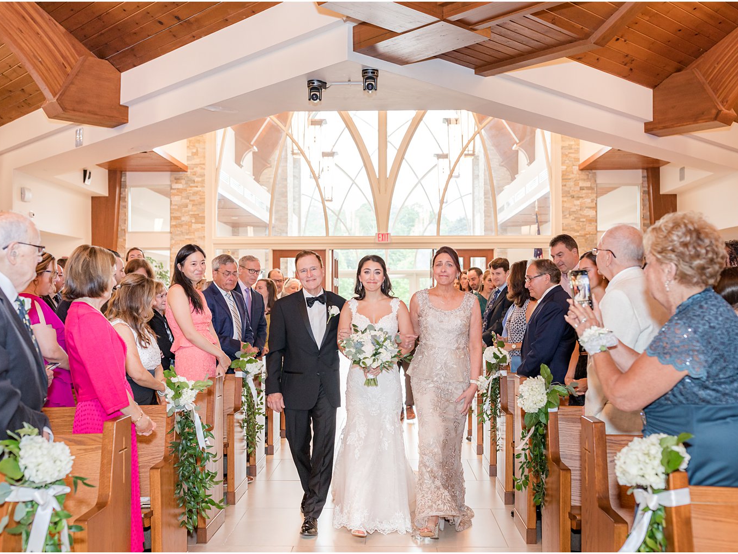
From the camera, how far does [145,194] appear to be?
14.5 metres

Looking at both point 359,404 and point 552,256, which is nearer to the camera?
point 359,404

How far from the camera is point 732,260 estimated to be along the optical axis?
15.0 ft

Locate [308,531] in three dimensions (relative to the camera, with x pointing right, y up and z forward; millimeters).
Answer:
(-411, -1727, 4636)

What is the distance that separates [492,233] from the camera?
49.5ft

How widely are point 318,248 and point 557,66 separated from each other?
778 cm

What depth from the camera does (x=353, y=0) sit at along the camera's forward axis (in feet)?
19.0

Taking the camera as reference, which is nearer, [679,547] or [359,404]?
[679,547]

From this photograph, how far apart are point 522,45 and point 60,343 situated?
5.37 meters

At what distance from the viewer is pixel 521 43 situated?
7.10m

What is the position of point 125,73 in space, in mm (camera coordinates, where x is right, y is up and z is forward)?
(-3056, 2551, 8570)

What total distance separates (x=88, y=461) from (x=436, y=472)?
249 centimetres

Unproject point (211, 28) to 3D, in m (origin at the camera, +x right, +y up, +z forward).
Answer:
(-1.85, 2.91, 8.00)

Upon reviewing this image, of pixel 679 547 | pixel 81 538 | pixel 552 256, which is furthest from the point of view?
pixel 552 256

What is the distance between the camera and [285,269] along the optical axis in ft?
50.1

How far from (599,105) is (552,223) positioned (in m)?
5.72

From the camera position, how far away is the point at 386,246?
15.1 m

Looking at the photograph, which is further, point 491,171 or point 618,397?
point 491,171

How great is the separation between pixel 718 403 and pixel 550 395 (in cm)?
170

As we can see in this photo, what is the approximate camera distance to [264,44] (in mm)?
7595

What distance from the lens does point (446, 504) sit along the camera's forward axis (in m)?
4.61

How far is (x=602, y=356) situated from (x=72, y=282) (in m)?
2.56

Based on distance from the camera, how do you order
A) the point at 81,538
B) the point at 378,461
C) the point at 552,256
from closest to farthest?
1. the point at 81,538
2. the point at 378,461
3. the point at 552,256
